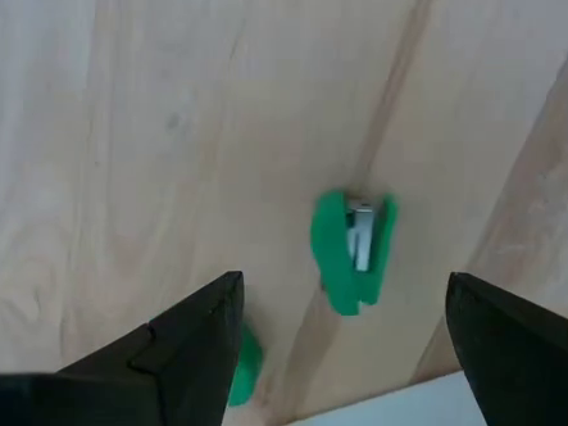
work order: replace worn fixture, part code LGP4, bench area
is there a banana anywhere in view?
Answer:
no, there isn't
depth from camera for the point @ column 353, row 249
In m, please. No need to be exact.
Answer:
0.13
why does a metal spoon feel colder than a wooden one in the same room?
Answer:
metal conducts heat away from your hand faster than wood does.
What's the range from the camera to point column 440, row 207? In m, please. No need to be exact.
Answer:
0.13
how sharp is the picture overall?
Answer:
a bit soft and blurry
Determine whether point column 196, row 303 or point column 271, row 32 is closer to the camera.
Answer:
point column 196, row 303
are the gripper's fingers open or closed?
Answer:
the fingers are open, with a gap between them.
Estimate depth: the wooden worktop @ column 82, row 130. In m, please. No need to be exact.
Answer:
0.14
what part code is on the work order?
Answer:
LGP4
